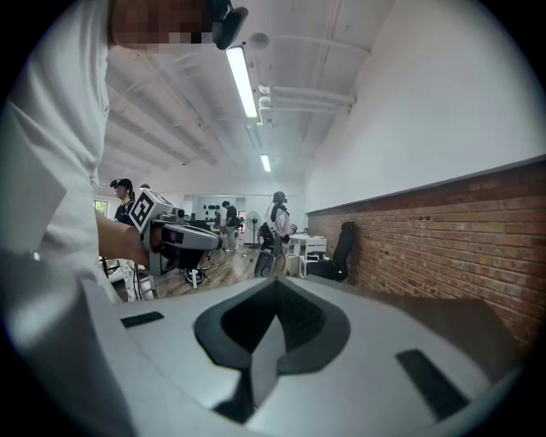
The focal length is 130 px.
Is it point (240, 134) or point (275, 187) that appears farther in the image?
point (275, 187)

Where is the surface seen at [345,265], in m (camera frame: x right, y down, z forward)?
(0.947, 0.717, 1.600)

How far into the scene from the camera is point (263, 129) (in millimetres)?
2551

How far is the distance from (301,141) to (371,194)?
239.1 centimetres

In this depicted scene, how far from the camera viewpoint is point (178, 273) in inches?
79.10

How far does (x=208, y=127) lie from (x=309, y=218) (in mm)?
4393

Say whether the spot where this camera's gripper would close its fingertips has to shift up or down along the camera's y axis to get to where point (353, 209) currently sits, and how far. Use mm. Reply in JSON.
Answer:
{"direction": "up", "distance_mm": 133}

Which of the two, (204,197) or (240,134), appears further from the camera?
(204,197)

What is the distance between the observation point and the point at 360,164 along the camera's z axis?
4.795 feet

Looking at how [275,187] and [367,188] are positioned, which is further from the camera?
[275,187]

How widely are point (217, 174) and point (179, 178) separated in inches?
63.35

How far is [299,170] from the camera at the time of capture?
4657mm

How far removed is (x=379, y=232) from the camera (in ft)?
4.099

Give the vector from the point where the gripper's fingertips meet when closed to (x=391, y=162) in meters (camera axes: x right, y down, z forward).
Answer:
(1.071, -0.543, 0.818)

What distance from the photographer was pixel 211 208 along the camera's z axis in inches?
173.30

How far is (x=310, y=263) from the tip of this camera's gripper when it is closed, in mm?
2111

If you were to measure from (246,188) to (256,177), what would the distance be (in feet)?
1.848

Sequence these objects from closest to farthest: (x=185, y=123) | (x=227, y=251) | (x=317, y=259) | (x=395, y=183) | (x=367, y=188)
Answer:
(x=395, y=183)
(x=367, y=188)
(x=317, y=259)
(x=185, y=123)
(x=227, y=251)

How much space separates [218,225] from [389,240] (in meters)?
4.361

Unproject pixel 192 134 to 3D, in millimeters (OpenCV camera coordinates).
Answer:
(-2441, -2286, 2903)

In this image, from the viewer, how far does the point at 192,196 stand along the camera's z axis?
13.994ft

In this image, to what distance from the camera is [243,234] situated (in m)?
4.865

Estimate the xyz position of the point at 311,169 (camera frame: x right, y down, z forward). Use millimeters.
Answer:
(1122, -1503, 4064)

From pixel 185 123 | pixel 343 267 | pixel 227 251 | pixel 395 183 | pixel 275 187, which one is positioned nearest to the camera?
pixel 395 183

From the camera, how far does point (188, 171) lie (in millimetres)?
4292

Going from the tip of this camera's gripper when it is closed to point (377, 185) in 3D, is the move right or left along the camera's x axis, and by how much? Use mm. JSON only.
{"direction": "right", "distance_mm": 1069}

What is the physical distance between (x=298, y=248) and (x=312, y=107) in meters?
2.628
